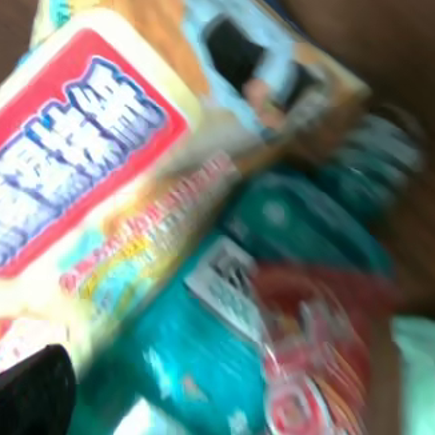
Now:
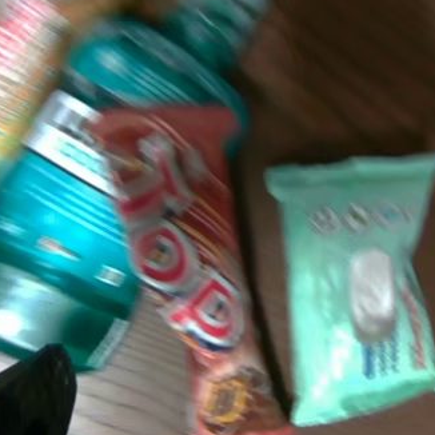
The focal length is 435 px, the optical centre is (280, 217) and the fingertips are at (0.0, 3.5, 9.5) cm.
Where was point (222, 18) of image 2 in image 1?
[378, 176]
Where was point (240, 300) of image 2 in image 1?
out of view
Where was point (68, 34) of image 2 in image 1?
[237, 183]
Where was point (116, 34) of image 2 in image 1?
[285, 190]
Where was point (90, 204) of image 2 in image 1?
[230, 347]
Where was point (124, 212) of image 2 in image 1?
[266, 364]
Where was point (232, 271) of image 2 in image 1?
[358, 432]
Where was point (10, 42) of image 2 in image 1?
[190, 191]
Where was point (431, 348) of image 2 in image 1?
out of view
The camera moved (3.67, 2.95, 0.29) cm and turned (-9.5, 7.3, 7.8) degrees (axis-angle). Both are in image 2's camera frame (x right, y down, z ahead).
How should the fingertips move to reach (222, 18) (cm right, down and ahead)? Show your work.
In image 1: (378, 176)
Lens distortion: small
With the camera's turn undone = (378, 176) rotated by (9.5, -7.3, -7.8) degrees = (312, 94)
Shift in x = 312 - 222 = 90 px
Pixels from centre = 312 - 280 = 32 px
Depth = (focal length · move right - pixels from centre · move ahead) / shift = (435 · 3.67 - 32 · 0.29) / 90 = (1596.45 - 9.28) / 90 = 1587.17 / 90 = 17.6 cm
Right of the camera = (x - centre x) · depth / focal length = (222 - 280) · 17.6 / 435 = -2.3 cm
Down from the camera = (y - centre y) · depth / focal length = (18 - 217) · 17.6 / 435 = -8.1 cm
From the fingertips = (right, down, depth) - fingertips = (-2.3, -8.1, 17.6) - (0.0, 3.5, 9.5) = (-2.3, -11.6, 8.1) cm
If I closed now, would that point be between the fingertips? no
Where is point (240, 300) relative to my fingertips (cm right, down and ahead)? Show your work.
In image 1: out of view, so can't triangulate
Depth by eye ≈ 18.2 cm
Right of the camera = (x - centre x) · depth / focal length = (240 - 280) · 18.2 / 435 = -1.7 cm
Down from the camera = (y - centre y) · depth / focal length = (300 - 217) · 18.2 / 435 = 3.5 cm
From the fingertips = (right, down, depth) - fingertips = (-1.7, 3.5, 18.2) - (0.0, 3.5, 9.5) = (-1.7, 0.0, 8.7) cm
If I closed now, would that point be between the fingertips? no
